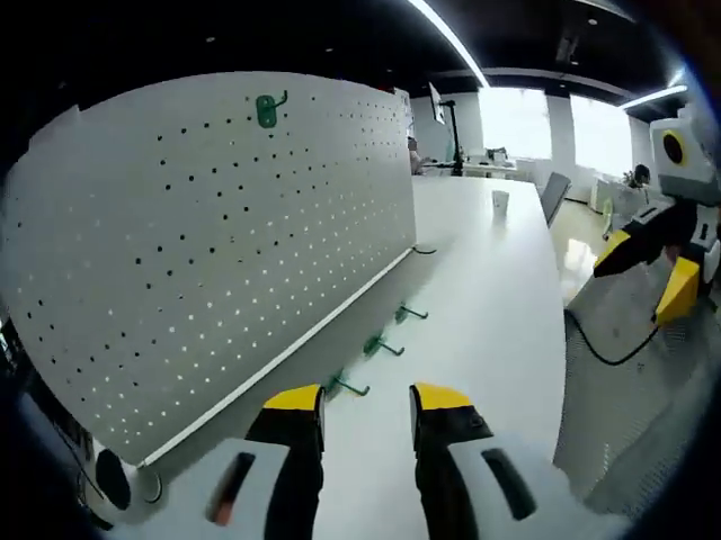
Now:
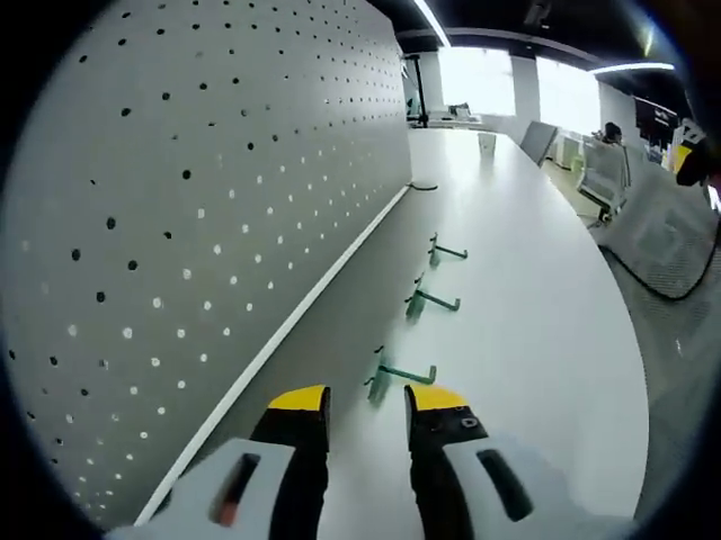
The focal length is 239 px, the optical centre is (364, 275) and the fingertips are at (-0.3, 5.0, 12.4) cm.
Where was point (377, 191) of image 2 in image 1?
[377, 255]
